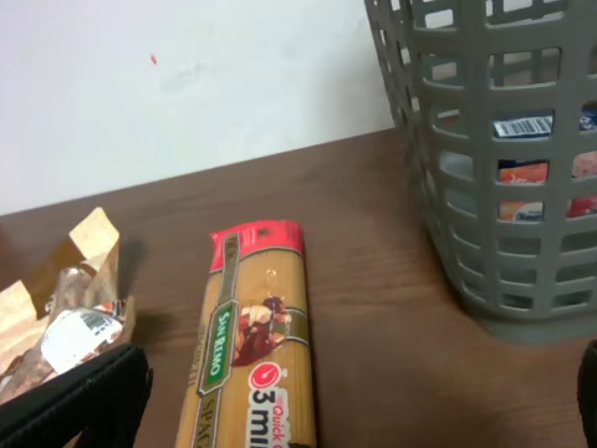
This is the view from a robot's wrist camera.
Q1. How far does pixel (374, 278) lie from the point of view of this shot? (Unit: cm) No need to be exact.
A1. 35

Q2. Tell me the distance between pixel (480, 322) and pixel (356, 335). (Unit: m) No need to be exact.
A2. 0.09

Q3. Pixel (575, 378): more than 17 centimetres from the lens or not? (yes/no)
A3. no

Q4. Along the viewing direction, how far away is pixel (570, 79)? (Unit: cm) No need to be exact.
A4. 14

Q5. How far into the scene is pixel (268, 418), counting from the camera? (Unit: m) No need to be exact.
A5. 0.23

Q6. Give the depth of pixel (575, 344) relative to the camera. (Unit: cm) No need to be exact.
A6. 24

